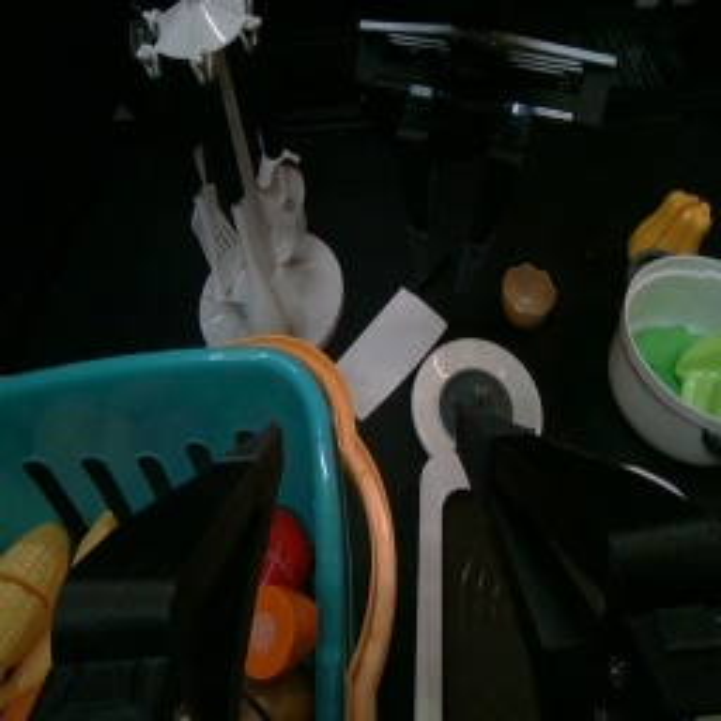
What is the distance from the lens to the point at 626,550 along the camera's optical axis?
7.3 centimetres

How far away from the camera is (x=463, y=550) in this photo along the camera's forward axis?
0.916 feet

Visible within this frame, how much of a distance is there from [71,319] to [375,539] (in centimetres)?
42.1

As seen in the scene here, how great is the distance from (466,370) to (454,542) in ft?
0.434

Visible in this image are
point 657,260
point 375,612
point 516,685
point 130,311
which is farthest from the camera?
point 130,311

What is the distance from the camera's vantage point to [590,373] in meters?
0.391

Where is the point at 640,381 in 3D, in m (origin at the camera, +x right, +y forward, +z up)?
(0.207, 0.325, -0.010)

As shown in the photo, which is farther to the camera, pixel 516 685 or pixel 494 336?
pixel 494 336

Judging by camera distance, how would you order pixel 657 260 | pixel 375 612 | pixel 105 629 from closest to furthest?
pixel 105 629 < pixel 375 612 < pixel 657 260

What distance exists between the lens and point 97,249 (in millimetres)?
505

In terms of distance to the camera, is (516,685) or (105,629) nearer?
(105,629)

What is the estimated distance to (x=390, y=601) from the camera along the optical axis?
0.564ft

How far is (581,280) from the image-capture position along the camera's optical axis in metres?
0.446

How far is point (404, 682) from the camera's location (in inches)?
11.01

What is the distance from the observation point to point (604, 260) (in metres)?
0.458

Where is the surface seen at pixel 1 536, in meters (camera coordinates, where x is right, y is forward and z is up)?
(-0.213, 0.258, -0.077)

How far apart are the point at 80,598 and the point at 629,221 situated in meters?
0.560

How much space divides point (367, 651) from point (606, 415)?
29.6 cm

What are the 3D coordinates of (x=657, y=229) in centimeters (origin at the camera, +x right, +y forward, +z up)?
(28.2, 41.7, 9.6)

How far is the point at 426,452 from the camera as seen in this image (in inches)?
13.80

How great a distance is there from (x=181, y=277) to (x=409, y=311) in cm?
24.7

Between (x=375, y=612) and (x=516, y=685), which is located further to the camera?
(x=516, y=685)

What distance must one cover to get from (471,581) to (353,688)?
0.134 m
